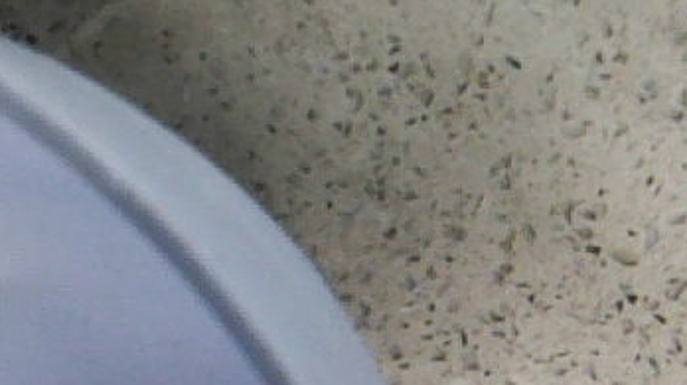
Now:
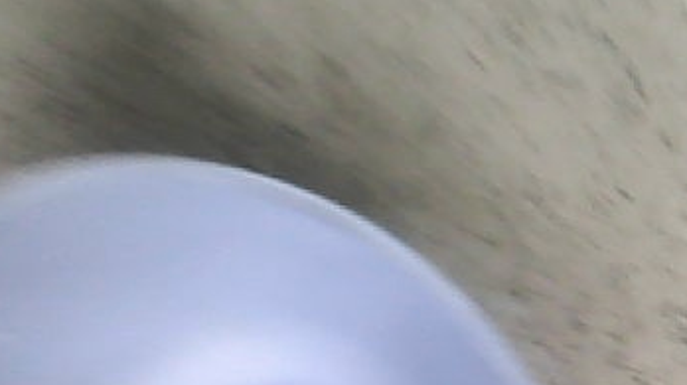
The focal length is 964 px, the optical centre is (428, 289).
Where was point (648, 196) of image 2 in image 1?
[546, 66]
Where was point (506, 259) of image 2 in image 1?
[368, 152]
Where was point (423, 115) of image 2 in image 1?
out of view
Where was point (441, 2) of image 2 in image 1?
out of view
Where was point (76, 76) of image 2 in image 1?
out of view
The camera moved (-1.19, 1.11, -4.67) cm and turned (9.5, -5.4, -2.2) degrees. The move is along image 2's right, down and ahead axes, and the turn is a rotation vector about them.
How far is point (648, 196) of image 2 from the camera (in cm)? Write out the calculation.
Match in image 1: (546, 66)
Lens distortion: small
Corrected for the turn = (546, 66) rotated by (-9.5, 5.4, 2.2) degrees = (641, 234)
Parallax in y = 234 - 196 = 38 px
Pixels from centre = 234 - 289 = -55 px
Depth = (focal length * move down - pixels from centre * move ahead) / parallax = (964 * 1.11 - (-55) * (-4.67)) / 38 = (1070.04 - 256.85) / 38 = 813.19 / 38 = 21.4 cm
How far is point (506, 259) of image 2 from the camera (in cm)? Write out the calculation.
Match in image 1: (368, 152)
Lens distortion: small
Corrected for the turn = (368, 152) rotated by (-9.5, 5.4, 2.2) degrees = (461, 312)
Parallax in y = 312 - 259 = 53 px
Pixels from centre = 312 - 289 = 23 px
Depth = (focal length * move down - pixels from centre * move ahead) / parallax = (964 * 1.11 - 23 * (-4.67)) / 53 = (1070.04 - (-107.41)) / 53 = 1177.45 / 53 = 22.2 cm
